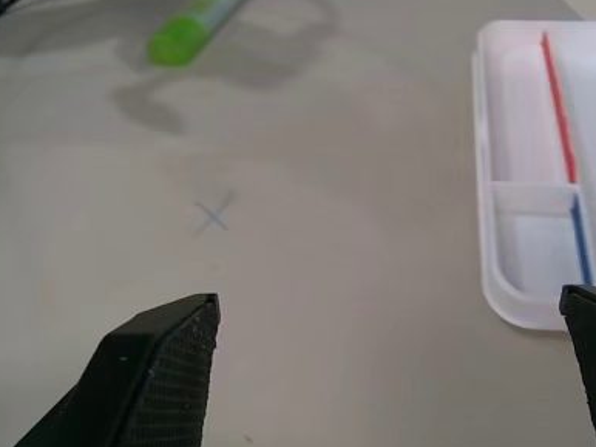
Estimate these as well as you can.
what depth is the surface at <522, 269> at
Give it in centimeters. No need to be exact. Somewhere near 24 cm.
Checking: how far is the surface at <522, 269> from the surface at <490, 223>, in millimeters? 24 mm
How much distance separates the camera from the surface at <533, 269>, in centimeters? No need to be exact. The depth is 24 cm.
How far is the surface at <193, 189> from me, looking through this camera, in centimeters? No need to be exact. Somewhere near 30 cm.
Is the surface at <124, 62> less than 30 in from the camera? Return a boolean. true
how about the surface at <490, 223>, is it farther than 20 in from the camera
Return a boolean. false
